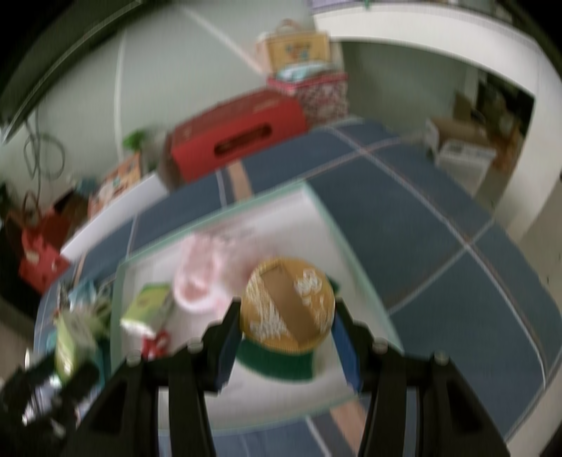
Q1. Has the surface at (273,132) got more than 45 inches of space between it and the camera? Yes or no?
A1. no

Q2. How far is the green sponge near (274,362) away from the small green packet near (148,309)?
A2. 5.7 inches

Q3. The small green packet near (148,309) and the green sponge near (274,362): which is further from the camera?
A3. the small green packet

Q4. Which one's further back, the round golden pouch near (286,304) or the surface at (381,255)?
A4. the surface at (381,255)

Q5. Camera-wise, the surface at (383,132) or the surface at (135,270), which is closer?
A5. the surface at (135,270)

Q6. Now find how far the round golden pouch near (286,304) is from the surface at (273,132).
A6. 18.7 inches

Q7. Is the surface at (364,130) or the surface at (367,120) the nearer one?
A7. the surface at (364,130)

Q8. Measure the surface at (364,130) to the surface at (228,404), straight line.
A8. 18.3 inches

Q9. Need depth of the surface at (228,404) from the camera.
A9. 6.2 inches

